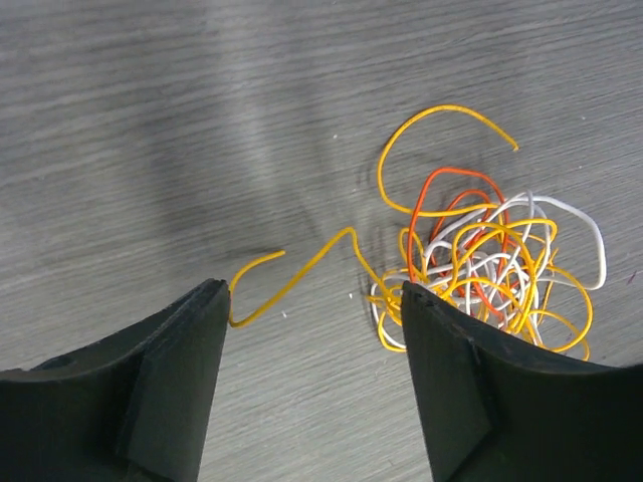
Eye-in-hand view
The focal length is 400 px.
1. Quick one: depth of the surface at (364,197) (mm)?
183 mm
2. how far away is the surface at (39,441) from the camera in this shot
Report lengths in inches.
2.2 in
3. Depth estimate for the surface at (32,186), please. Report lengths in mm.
137 mm
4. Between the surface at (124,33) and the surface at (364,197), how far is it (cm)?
11.2 cm
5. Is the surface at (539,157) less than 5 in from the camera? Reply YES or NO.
NO
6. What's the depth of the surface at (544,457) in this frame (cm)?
6.3 cm
